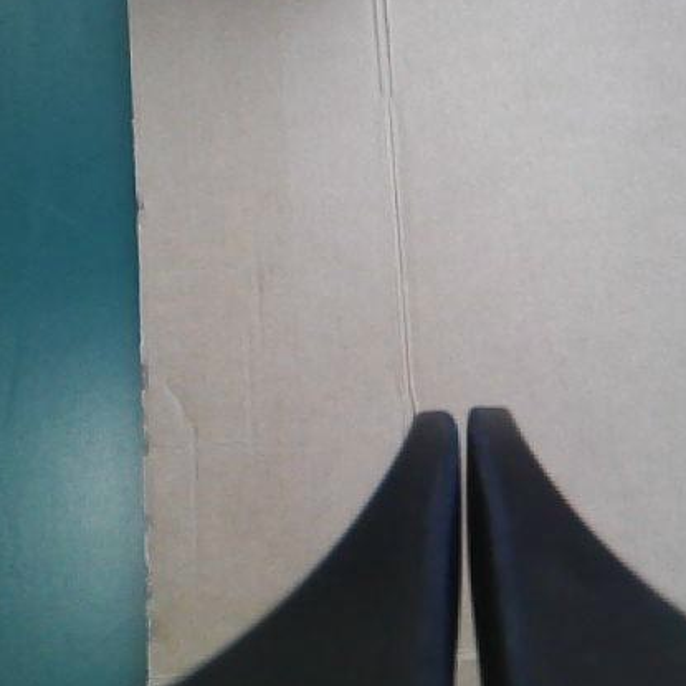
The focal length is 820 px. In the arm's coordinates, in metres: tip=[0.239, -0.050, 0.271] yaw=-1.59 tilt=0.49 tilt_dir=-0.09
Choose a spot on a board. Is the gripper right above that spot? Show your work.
Board: pixel (265, 296)
Spot straight below the gripper: (444, 400)
Error right in the picture ≈ -0.069 m
Error up in the picture ≈ 0.042 m
Picture right, in the arm's axes = (cos(yaw), sin(yaw)) = (cos(-1.59), sin(-1.59)) = (-0.019, -1.000)
Picture up, in the arm's axes = (-sin(yaw), cos(yaw)) = (1.000, -0.019)
Move = error right * picture right + error up * picture up = -0.069 * (-0.019, -1.000) + 0.042 * (1.000, -0.019) = (0.043, 0.068) m
New position = tip + move = (0.239, -0.050) + (0.043, 0.068) = (0.282, 0.018) m
Distance to move = sqrt(0.043^2 + 0.068^2) = 0.080 m
Lined up (within 0.02 m)? 0.080 >= 0.02, so no
